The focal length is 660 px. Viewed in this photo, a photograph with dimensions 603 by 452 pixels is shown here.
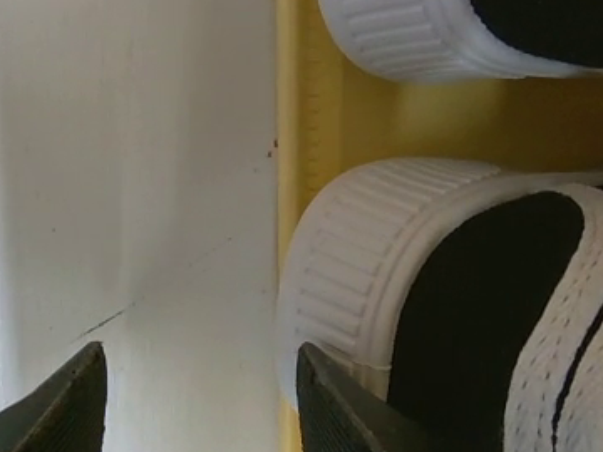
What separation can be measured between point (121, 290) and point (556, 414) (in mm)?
97

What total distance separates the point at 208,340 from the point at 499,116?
103 mm

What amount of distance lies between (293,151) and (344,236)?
0.097ft

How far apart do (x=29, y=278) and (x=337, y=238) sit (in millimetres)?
71

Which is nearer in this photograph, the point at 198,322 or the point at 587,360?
the point at 587,360

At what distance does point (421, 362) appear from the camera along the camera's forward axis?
135 mm

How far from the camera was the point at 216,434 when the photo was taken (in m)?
0.178

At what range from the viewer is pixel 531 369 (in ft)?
0.412

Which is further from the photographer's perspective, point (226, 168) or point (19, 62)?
point (226, 168)

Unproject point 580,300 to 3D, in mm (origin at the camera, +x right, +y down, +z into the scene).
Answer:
(51, 14, 127)

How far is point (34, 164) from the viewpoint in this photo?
0.456 ft

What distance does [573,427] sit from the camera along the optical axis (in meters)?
0.122

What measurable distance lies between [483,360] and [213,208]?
0.072 meters

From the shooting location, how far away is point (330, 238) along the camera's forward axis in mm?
152

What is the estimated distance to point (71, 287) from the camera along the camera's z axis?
5.86 inches

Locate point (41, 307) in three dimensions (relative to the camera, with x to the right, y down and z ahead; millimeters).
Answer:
(-61, 19, 146)

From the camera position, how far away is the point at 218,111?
0.158 metres

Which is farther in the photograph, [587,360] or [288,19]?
[288,19]

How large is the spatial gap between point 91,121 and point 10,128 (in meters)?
0.018

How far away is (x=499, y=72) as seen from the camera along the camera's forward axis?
5.89 inches

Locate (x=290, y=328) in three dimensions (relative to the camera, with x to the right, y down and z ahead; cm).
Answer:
(-0.3, 2.5, 15.7)
